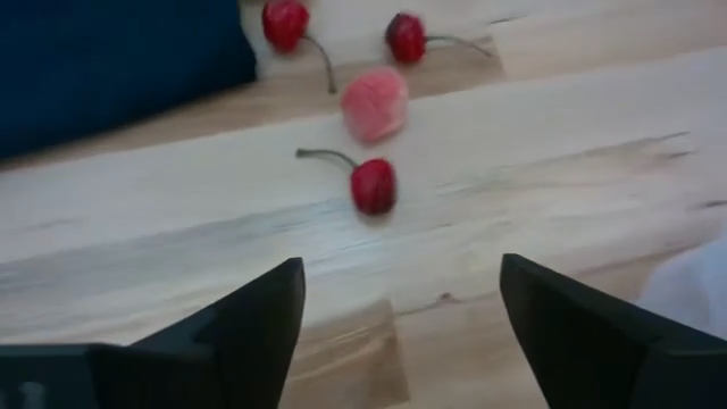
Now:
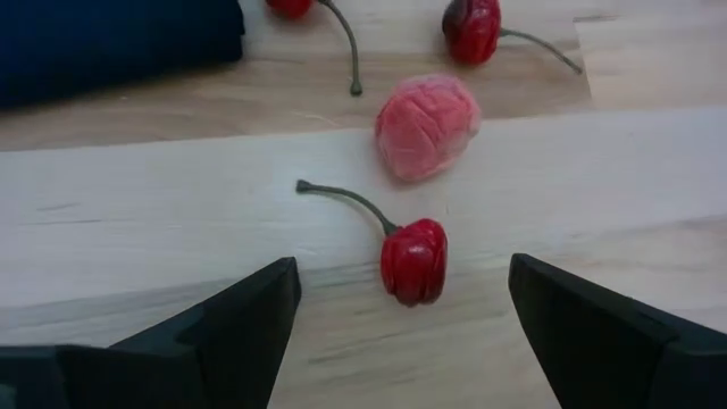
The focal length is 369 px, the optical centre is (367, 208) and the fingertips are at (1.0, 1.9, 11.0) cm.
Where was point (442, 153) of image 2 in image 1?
[386, 117]
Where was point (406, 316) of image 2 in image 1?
[375, 229]
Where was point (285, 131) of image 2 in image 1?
[287, 120]
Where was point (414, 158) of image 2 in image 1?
[369, 125]
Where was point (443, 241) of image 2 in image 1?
[389, 170]
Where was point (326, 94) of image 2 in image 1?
[313, 95]
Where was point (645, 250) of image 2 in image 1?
[560, 173]
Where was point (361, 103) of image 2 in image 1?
[337, 97]
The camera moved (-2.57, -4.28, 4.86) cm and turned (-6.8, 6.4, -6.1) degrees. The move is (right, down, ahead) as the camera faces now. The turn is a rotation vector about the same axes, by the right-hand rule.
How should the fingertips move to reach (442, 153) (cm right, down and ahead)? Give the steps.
Match in image 1: (386, 117)
Lens distortion: small
With the camera's turn undone = (386, 117) rotated by (6.8, -6.4, 6.1) degrees = (357, 70)
Shift in x = 357 − 442 = -85 px
Pixels from centre = 357 − 367 = -10 px
Depth = (focal length × move right − pixels from centre × move ahead) / shift = (369 × (-2.57) − (-10) × 4.86) / (-85) = (-948.33 − (-48.6)) / (-85) = -899.73 / (-85) = 10.6 cm
Right of the camera = (x − centre x) × depth / focal length = (442 − 367) × 10.6 / 369 = 2.2 cm
Down from the camera = (y − centre y) × depth / focal length = (153 − 208) × 10.6 / 369 = -1.6 cm
Offset = (right, down, depth) − fingertips = (2.2, -1.6, 10.6) − (1.0, 1.9, 11.0) = (1.2, -3.5, -0.4) cm
Would the fingertips close on that exact spot? no
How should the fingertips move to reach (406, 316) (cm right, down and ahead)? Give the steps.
Match in image 1: (375, 229)
Lens distortion: small
With the camera's turn undone = (375, 229) rotated by (6.8, -6.4, 6.1) degrees = (334, 184)
Shift in y = 184 − 316 = -132 px
Pixels from centre = 184 − 208 = -24 px
Depth = (focal length × move down − pixels from centre × move ahead) / shift = (369 × (-4.28) − (-24) × 4.86) / (-132) = (-1579.32 − (-116.64)) / (-132) = -1462.68 / (-132) = 11.1 cm
Right of the camera = (x − centre x) × depth / focal length = (406 − 367) × 11.1 / 369 = 1.2 cm
Down from the camera = (y − centre y) × depth / focal length = (316 − 208) × 11.1 / 369 = 3.2 cm
Offset = (right, down, depth) − fingertips = (1.2, 3.2, 11.1) − (1.0, 1.9, 11.0) = (0.2, 1.3, 0.1) cm
Would the fingertips close on that exact spot? maybe
